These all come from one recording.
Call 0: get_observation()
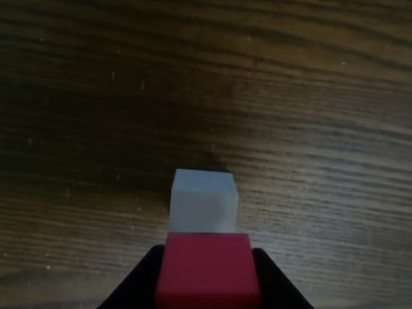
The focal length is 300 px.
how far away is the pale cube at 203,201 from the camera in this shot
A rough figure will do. 12 cm
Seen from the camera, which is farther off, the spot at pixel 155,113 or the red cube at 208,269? the spot at pixel 155,113
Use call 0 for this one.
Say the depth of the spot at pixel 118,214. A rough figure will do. 14 cm
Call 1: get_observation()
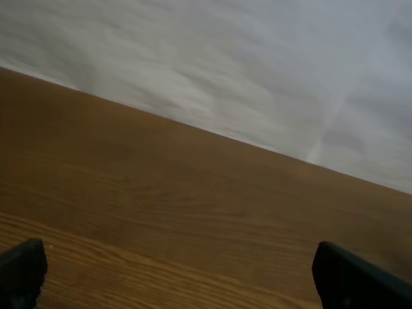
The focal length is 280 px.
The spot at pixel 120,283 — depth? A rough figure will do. 26 cm
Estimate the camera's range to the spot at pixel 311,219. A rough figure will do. 47 cm
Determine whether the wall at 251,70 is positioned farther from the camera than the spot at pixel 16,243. yes
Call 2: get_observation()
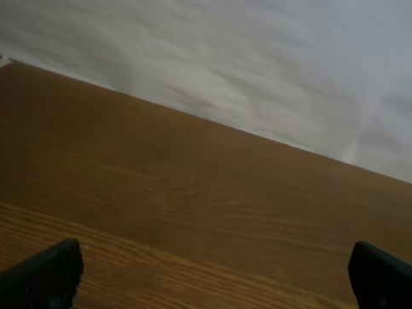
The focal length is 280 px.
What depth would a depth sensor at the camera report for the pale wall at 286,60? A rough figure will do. 56 cm
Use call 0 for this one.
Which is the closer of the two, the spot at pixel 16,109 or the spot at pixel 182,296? the spot at pixel 182,296
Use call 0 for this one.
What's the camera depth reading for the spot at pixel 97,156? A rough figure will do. 14 cm
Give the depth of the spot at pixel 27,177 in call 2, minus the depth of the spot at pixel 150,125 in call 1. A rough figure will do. -23 cm
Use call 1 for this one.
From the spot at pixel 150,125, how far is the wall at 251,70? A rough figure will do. 24 cm
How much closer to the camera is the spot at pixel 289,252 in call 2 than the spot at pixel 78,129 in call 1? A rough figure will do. 12 cm
